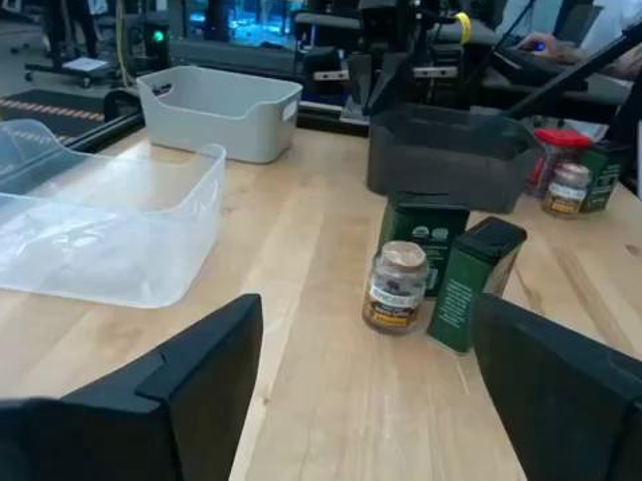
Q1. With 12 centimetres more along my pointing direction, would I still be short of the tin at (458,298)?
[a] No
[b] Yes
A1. [b] Yes

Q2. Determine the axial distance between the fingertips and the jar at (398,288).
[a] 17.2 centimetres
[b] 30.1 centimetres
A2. [a] 17.2 centimetres

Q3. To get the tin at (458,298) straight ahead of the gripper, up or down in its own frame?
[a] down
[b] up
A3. [a] down

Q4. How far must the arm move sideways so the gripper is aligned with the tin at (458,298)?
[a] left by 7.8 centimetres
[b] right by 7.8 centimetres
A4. [b] right by 7.8 centimetres

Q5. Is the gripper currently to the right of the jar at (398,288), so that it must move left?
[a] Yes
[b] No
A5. [b] No

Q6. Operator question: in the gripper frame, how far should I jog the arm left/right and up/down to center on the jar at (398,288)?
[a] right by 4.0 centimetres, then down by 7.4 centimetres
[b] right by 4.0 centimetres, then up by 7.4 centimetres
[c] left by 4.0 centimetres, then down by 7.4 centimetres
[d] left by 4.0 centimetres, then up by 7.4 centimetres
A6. [a] right by 4.0 centimetres, then down by 7.4 centimetres

